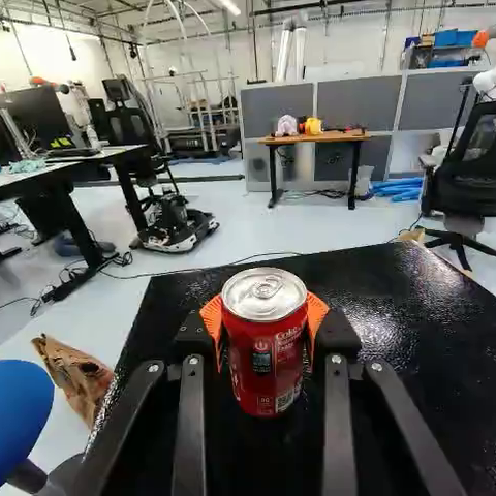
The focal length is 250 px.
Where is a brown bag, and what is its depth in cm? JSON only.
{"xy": [78, 372], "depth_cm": 83.3}
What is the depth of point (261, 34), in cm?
570.6
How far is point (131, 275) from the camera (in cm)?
183.8
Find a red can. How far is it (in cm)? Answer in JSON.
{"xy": [266, 309], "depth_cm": 14.8}
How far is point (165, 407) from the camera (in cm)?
11.8
